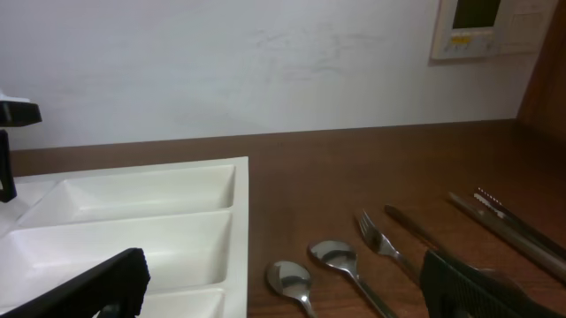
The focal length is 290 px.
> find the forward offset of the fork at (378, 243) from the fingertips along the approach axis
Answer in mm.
186 mm in the pointing direction.
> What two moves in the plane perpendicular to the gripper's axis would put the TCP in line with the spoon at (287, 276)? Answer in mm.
Move the gripper 7 mm to the right and 162 mm down.
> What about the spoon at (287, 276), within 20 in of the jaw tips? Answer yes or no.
Yes
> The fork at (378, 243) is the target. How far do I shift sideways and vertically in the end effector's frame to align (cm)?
To line the gripper up with the fork at (378, 243) in its own frame, it should move 11.0 cm to the right and 15.4 cm down.
